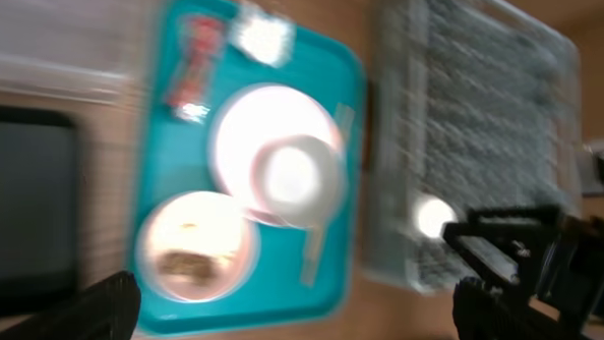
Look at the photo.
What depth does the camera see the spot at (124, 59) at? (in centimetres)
36.6 centimetres.

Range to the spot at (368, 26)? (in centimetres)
56.2 centimetres.

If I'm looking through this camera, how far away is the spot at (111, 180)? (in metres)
0.356 metres.

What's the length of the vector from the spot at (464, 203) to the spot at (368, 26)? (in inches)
14.0 inches.

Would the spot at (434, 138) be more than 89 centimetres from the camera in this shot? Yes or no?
No.

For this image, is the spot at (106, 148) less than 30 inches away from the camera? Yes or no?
Yes.

